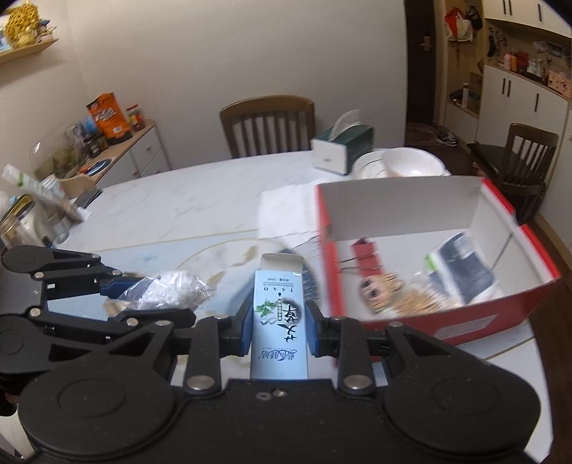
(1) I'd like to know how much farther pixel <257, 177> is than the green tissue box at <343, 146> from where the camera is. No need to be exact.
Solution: about 91 millimeters
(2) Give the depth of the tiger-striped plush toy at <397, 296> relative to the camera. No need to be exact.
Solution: about 298 millimeters
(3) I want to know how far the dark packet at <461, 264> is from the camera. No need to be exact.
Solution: about 278 millimeters
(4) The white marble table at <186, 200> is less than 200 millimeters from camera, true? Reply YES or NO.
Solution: NO
